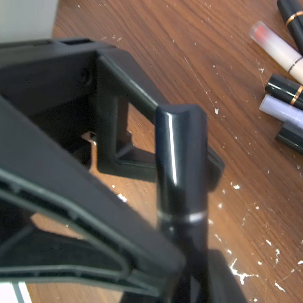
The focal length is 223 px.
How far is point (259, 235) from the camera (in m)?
0.220
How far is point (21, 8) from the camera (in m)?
0.087
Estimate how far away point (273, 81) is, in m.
0.241
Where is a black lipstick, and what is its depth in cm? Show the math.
Position in the image: (182, 177)
Edges: (157, 216), (208, 215)
Size in pixels = sqrt((208 - 157)**2 + (216 - 215)**2) = 51 px
Physical size ~ 2.0 cm
Distance from the camera = focal length * physical size / size in pixels = 223 * 2.0 / 51 = 8.7 cm
